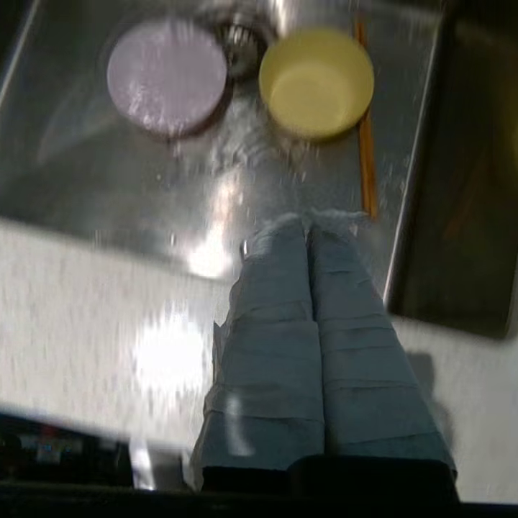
Estimate depth: the yellow bowl. Tell me briefly.
Close to 51.9 cm.
In the real world, how wide is the yellow bowl? Answer in a sentence.
My estimate is 11.9 cm.
